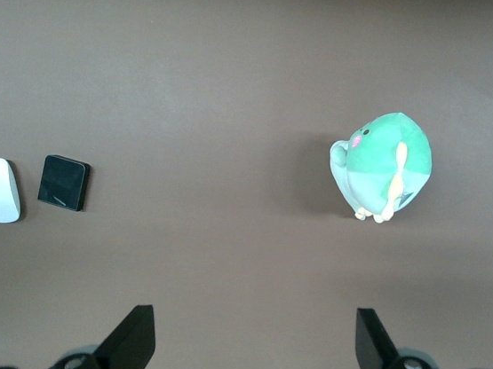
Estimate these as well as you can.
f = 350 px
Q1. To grasp the plush, what opening width is needed? Round it.
A1. 11 cm

Q2. To grasp the phone, what opening width is needed? Round it.
A2. 8 cm

Q3. Camera-to-plush range? Round it.
A3. 40 cm

